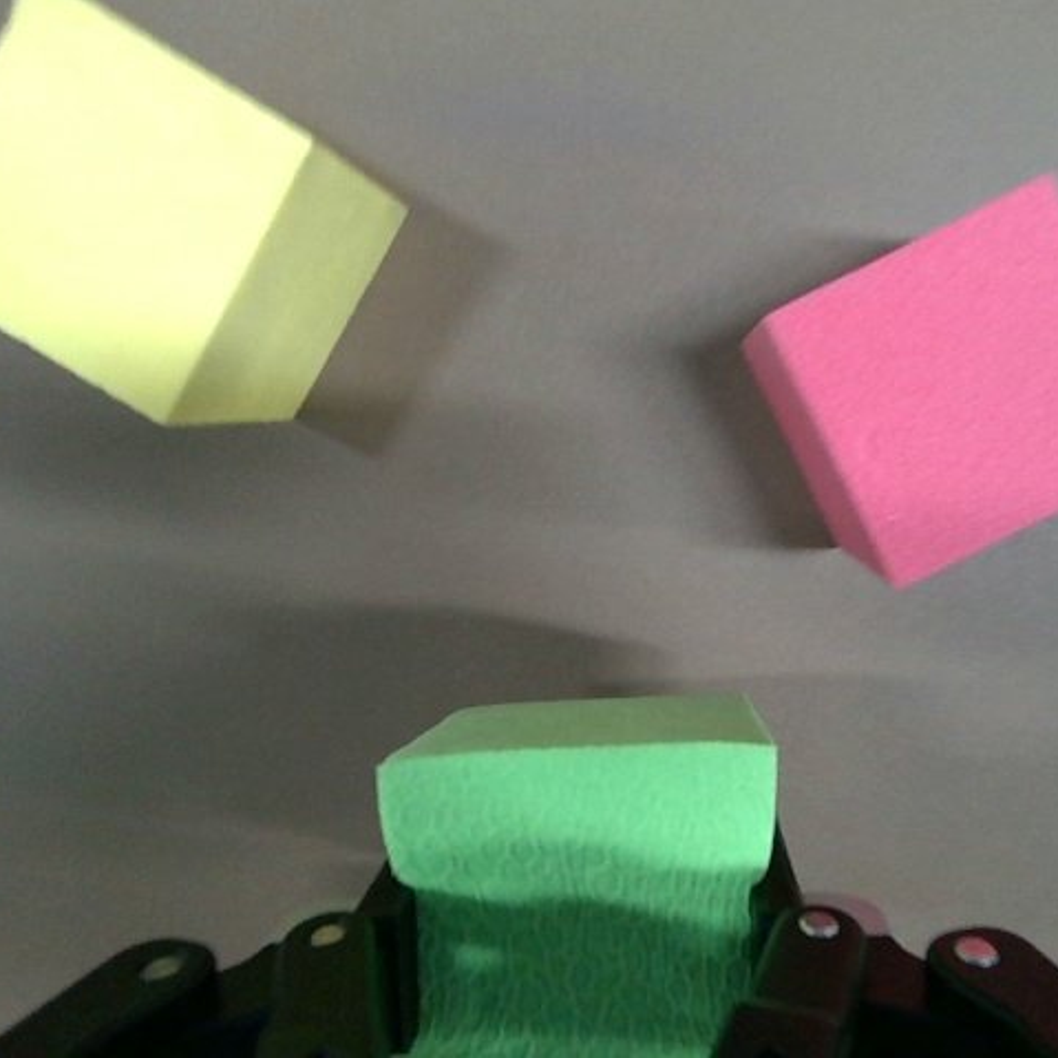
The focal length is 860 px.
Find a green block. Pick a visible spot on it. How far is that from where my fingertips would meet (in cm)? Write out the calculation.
Where the fingertips would meet: pixel (596, 842), depth ≈ 16.4 cm
Green block: pixel (582, 842), depth ≈ 12.4 cm
Ahead = object depth − fingertip depth = 12.4 − 16.4 = -4.0 cm
Right of the fingertips ≈ 0.1 cm
Down from the fingertips ≈ -1.5 cm
Total distance = √(ahead² + right² + down²) = √((-4.0)² + 0.1² + (-1.5)²) = 4.3 cm
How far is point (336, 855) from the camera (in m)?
0.242
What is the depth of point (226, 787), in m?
0.241
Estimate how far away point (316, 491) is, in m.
0.229
